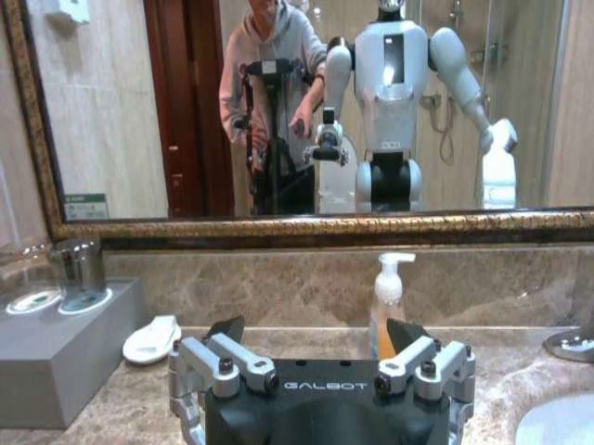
<question>Of the two, point [128, 80] and point [364, 282], which one is farther back?</question>
<answer>point [128, 80]</answer>
<question>How long would a straight line from point [522, 369] to point [533, 254] be in centimetres?</question>
<answer>12.1</answer>
<question>Report the depth value at point [522, 369]. Answer in centimetres.</question>
<answer>36.3</answer>
<question>Is point [119, 266] less than 110 centimeters from the camera?</question>
<answer>Yes.</answer>
<question>Which is at a greater distance from the camera, point [533, 254] or point [212, 22]?</question>
<answer>point [212, 22]</answer>
<question>What's the straight distance from point [128, 80] over to point [364, 282] in centimetres?</question>
<answer>69.4</answer>
<question>How long would a straight line from point [119, 266] to point [212, 22] be in centimetres?</question>
<answer>112.1</answer>
